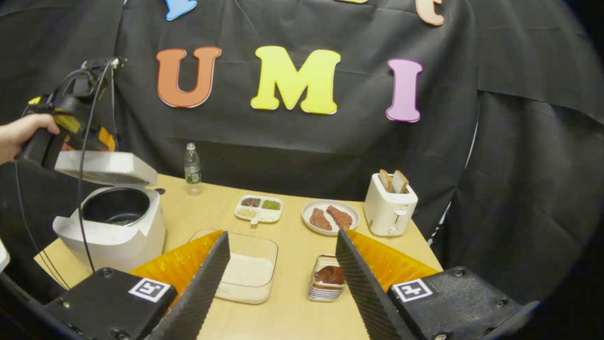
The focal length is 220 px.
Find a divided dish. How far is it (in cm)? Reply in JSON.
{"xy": [258, 208], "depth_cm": 76.1}
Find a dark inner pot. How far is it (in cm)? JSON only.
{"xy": [117, 206], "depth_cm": 50.6}
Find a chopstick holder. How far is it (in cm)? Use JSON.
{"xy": [330, 279], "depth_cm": 37.5}
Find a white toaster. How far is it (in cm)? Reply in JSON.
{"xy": [390, 206], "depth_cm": 59.4}
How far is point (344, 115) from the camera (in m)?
0.89
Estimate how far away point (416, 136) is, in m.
0.86
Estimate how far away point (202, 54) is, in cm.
84.6
